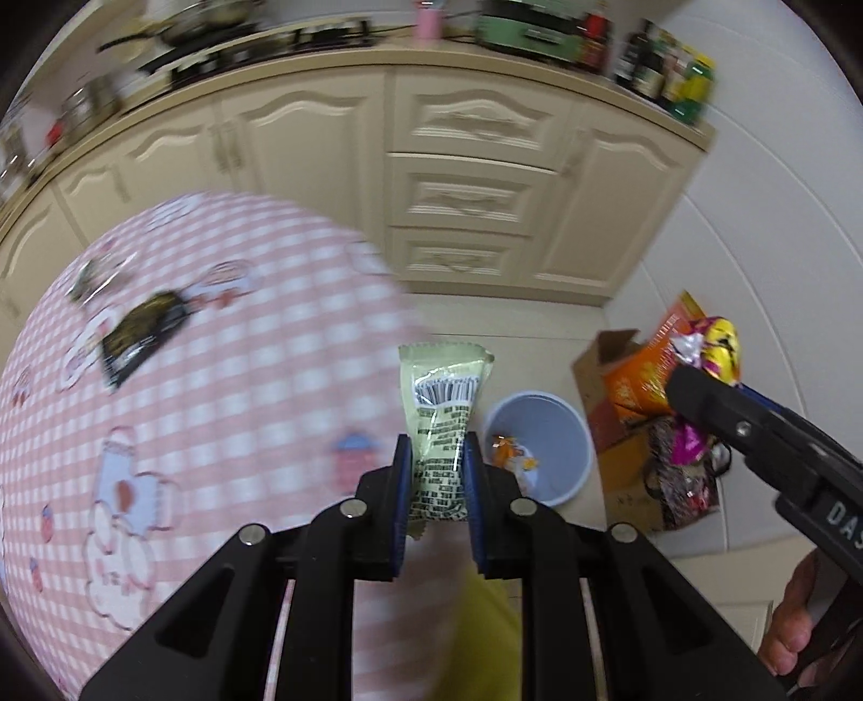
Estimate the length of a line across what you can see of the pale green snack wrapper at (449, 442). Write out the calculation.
True span ≈ 7.0 cm
Edge pixels: (446, 341), (452, 521)
Span in the image = sqrt((452 - 446)^2 + (521 - 341)^2) = 180 px
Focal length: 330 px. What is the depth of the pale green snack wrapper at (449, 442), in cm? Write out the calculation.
Distance = focal length * true span / span in the image = 330 * 7.0 / 180 = 12.8 cm
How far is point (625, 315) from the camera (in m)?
1.032
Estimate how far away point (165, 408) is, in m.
0.151
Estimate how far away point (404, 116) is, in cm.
56.8
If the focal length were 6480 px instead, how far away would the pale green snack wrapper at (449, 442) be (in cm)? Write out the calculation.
Distance = focal length * true span / span in the image = 6480 * 7.0 / 180 = 252.0 cm
